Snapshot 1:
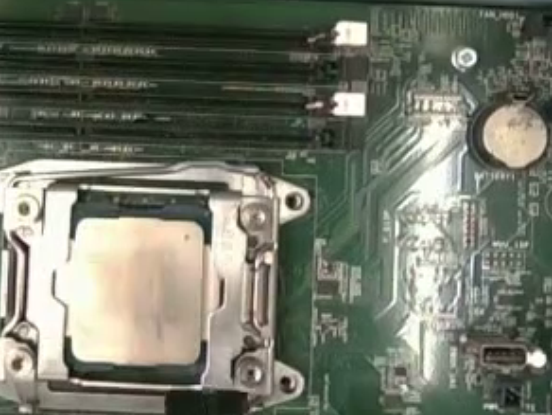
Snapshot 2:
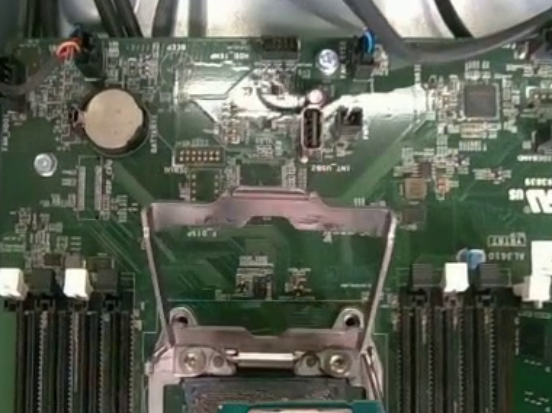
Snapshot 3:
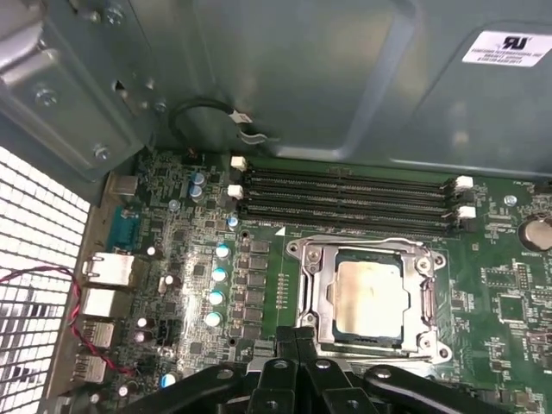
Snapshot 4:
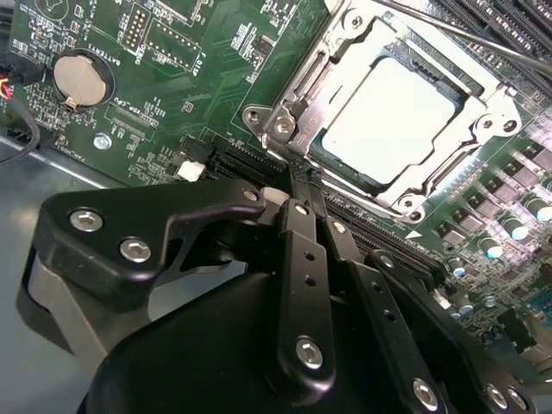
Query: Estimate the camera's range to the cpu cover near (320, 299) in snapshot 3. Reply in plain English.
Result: About 20.6 cm.
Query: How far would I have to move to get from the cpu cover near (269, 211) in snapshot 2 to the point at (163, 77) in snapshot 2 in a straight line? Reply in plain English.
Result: I'd say 5.8 cm.
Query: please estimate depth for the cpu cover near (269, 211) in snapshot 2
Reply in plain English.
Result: It's about 19.1 cm away.
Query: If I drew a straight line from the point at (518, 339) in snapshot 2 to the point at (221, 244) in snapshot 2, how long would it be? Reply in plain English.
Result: roughly 9.8 cm
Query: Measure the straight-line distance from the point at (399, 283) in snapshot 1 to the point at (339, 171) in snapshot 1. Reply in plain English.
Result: It comes to 3.9 cm.
